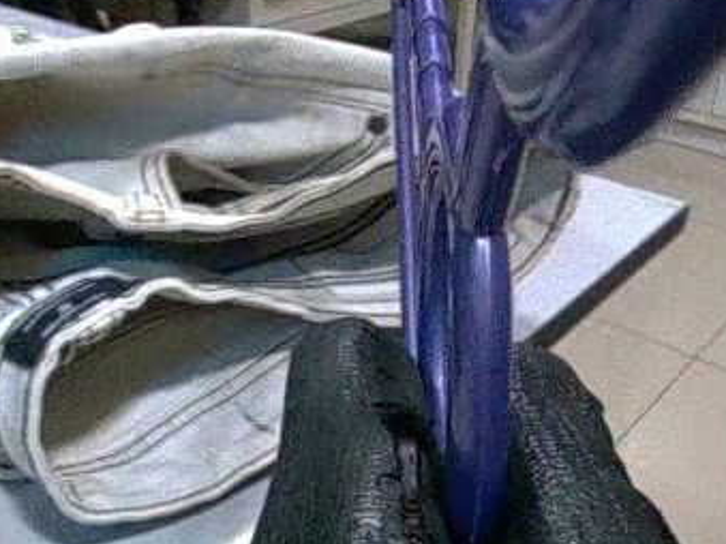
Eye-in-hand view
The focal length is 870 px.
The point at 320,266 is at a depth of 33 cm.
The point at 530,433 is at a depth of 7 cm.
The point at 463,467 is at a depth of 7 cm.
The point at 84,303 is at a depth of 24 cm.
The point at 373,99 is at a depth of 36 cm.
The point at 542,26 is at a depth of 5 cm.
